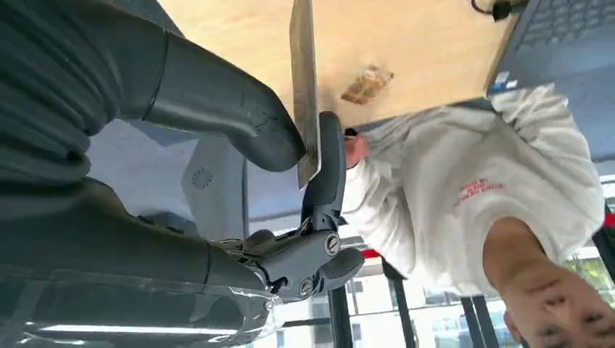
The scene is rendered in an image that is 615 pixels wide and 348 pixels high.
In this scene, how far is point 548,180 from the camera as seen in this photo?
69.4cm

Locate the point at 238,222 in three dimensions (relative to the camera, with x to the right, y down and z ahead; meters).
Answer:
(-0.303, 0.200, 1.365)

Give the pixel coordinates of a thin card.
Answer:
(304, 87)

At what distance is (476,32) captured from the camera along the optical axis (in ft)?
1.430

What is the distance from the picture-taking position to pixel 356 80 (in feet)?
1.642

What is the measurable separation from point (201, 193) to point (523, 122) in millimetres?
1119

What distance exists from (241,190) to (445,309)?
246.1 cm

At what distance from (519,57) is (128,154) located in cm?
215.7

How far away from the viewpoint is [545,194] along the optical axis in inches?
26.72

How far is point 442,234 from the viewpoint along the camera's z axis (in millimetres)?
757

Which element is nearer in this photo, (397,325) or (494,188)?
(494,188)

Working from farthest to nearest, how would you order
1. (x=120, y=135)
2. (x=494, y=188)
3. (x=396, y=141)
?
(x=120, y=135) > (x=396, y=141) > (x=494, y=188)

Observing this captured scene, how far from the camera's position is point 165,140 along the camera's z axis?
1940 millimetres

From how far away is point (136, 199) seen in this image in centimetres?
271.4

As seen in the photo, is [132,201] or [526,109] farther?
[132,201]

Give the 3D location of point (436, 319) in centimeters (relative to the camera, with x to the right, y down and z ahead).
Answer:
(120.0, 133.9, 291.1)

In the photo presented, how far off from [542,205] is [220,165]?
3.606 feet

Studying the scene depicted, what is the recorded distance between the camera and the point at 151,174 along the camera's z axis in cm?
232.5
